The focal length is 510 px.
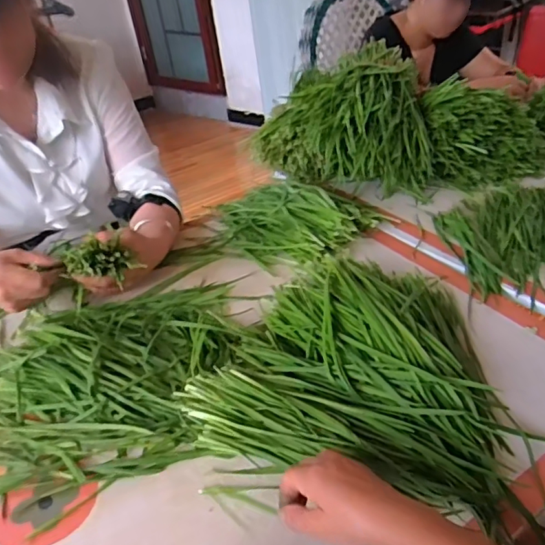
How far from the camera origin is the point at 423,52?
5.153ft

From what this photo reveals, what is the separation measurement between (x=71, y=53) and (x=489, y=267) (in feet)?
2.555

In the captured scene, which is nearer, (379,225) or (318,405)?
(318,405)

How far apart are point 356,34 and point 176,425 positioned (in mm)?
1608

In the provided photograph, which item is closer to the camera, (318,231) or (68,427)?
(68,427)

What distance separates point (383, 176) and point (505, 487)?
66.3cm

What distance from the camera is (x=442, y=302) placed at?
2.236ft

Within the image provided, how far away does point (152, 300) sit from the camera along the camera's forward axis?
792 mm

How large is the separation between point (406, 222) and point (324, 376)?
0.442m

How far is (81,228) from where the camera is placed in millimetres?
979

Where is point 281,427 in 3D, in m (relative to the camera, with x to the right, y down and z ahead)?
(0.011, 0.162, 0.518)

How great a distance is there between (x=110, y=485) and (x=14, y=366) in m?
0.207

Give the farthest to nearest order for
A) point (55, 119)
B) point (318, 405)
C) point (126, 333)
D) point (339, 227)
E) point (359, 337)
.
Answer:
point (55, 119)
point (339, 227)
point (126, 333)
point (359, 337)
point (318, 405)

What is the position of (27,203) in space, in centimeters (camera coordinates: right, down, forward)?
(-39.7, -10.8, 92.5)

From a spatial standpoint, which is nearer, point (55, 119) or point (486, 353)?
point (486, 353)

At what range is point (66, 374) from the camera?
24.48 inches

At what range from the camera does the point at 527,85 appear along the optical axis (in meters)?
1.229

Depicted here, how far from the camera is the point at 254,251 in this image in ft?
2.929

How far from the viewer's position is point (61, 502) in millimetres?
518

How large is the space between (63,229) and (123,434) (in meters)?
0.498

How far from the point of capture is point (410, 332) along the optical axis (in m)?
0.568

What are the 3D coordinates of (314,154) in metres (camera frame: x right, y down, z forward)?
(0.090, -0.232, 1.040)

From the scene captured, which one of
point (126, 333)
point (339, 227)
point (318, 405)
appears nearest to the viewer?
point (318, 405)
